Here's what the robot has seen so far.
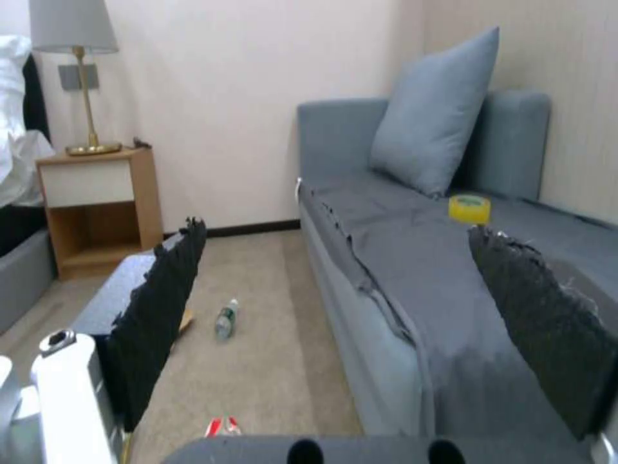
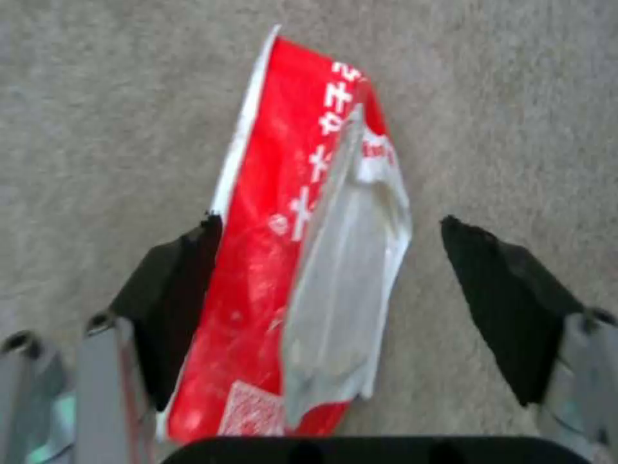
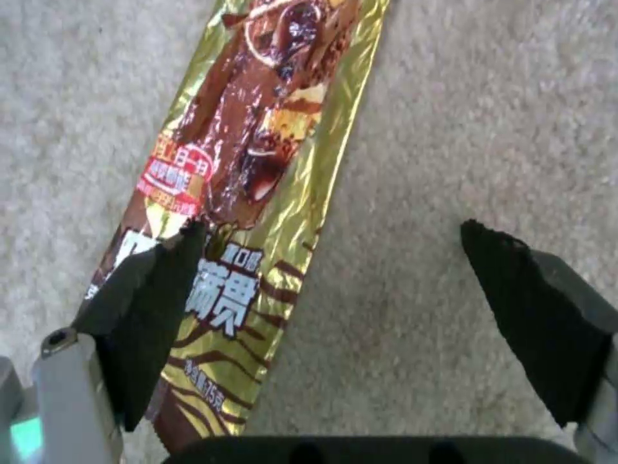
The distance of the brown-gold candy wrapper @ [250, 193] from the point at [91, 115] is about 0.08 m.
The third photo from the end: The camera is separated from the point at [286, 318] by 1.19 m.
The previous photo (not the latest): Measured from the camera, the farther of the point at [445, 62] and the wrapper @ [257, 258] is the point at [445, 62].
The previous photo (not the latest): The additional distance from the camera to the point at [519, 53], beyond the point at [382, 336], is 0.03 m.
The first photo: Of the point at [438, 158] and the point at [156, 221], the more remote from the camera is the point at [156, 221].
